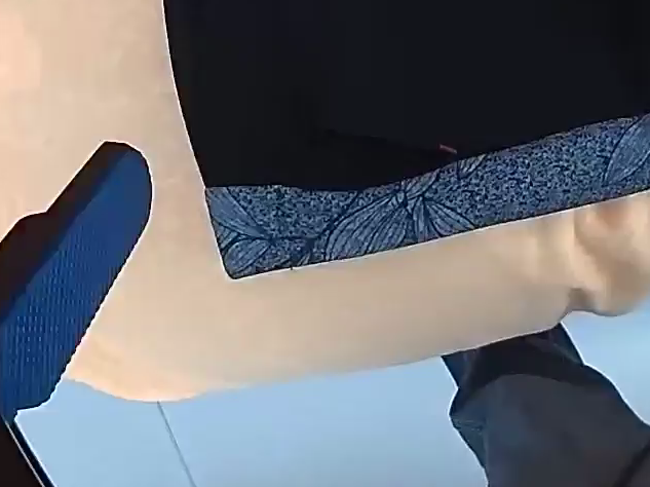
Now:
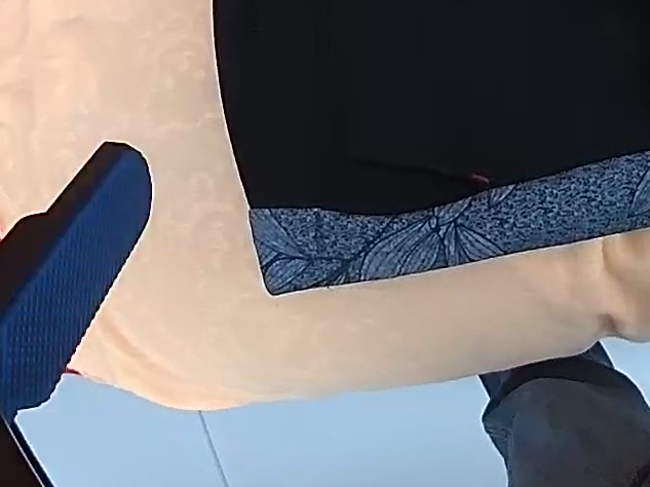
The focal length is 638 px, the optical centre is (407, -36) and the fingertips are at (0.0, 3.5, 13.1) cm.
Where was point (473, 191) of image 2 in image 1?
[442, 163]
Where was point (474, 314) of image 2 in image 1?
[442, 292]
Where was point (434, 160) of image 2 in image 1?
[399, 133]
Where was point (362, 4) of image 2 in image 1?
out of view
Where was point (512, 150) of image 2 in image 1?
[481, 124]
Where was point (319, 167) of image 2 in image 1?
[280, 143]
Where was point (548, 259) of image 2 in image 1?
[520, 232]
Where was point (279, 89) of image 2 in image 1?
[234, 60]
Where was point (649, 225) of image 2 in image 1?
[623, 194]
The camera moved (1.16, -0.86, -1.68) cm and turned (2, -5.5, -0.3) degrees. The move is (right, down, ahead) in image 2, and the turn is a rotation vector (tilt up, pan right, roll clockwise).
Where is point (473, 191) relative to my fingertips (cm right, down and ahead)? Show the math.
Same point in image 1: (442, 163)
Lens distortion: too large to triangulate
Estimated depth ≈ 34.0 cm
Right of the camera ≈ 3.7 cm
Down from the camera ≈ 12.7 cm
Offset = (right, down, depth) − fingertips = (3.7, 12.7, 34.0) − (0.0, 3.5, 13.1) = (3.7, 9.2, 20.9) cm
If I closed now, would that point be between the fingertips? no
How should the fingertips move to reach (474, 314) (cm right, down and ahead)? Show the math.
Same point in image 1: (442, 292)
Lens distortion: too large to triangulate
Estimated depth ≈ 32.8 cm
Right of the camera ≈ 3.9 cm
Down from the camera ≈ 20.3 cm
Offset = (right, down, depth) − fingertips = (3.9, 20.3, 32.8) − (0.0, 3.5, 13.1) = (3.9, 16.8, 19.7) cm
If I closed now, would that point be between the fingertips? no
